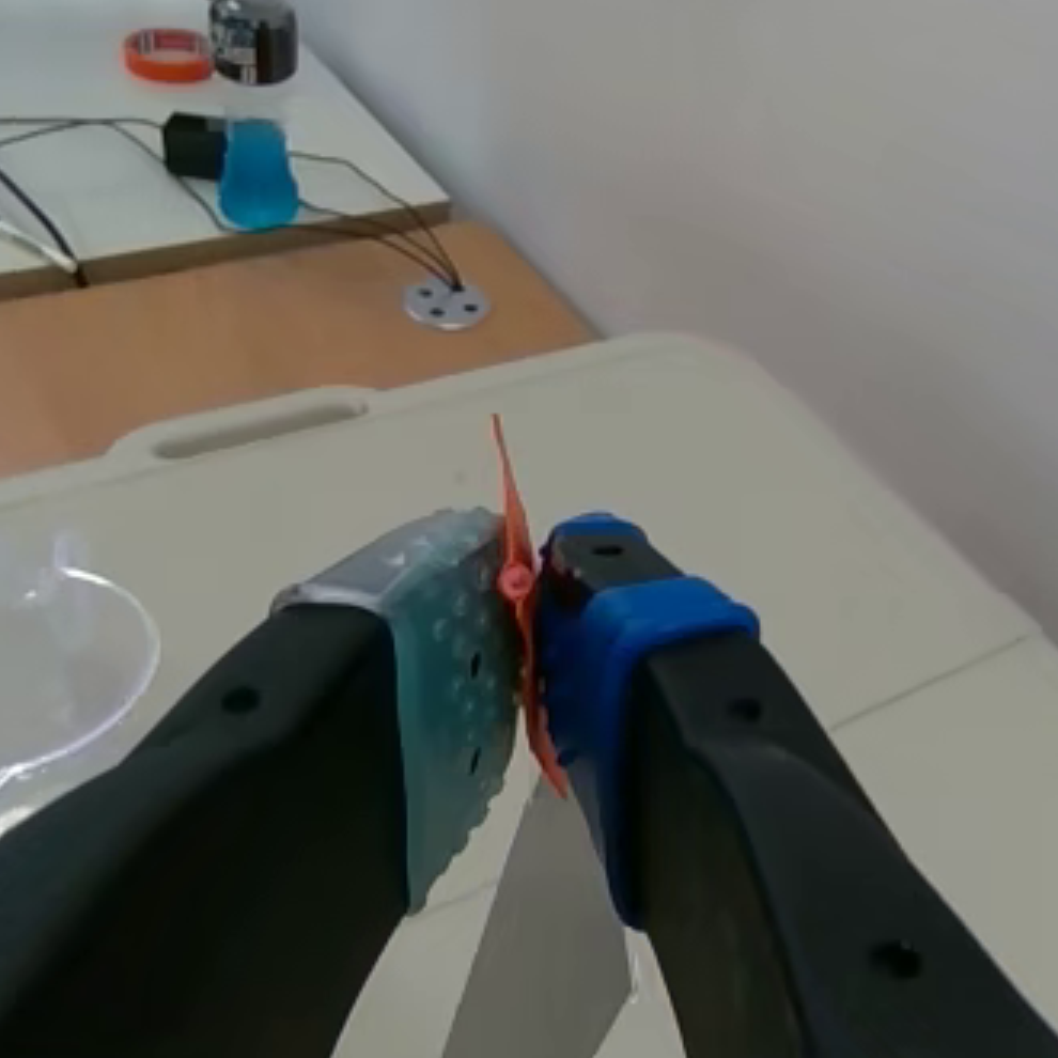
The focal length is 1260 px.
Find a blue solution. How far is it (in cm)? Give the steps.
Pixel: (258, 187)
Opposite edges: (259, 120), (259, 229)
Size in pixels = 229 − 120 = 109 px
Real size ≈ 9.2 cm
Depth = focal length × real size / size in pixels = 1260 × 9.2 / 109 = 106.3 cm
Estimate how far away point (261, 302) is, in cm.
103.3
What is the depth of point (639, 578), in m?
0.112
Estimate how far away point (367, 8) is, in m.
1.264
